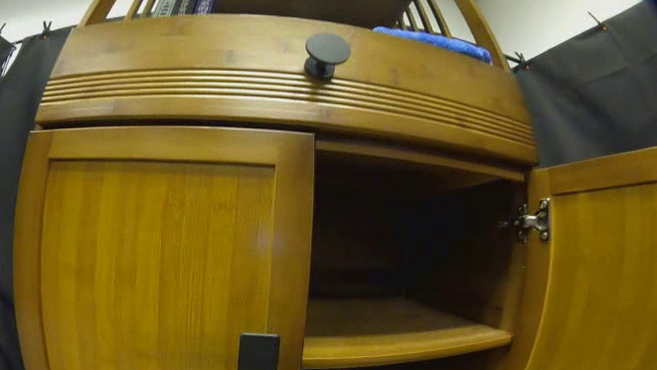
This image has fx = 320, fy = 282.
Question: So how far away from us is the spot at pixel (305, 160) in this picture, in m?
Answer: Roughly 0.267 m.

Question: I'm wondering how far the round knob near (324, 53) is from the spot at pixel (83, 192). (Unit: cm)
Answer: Around 24.8 cm, point to point.

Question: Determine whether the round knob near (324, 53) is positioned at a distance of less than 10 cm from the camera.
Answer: no

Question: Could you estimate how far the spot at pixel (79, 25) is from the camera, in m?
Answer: Looks like 0.245 m.

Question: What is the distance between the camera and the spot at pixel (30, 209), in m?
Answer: Maybe 0.189 m.

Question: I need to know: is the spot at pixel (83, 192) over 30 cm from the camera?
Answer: no

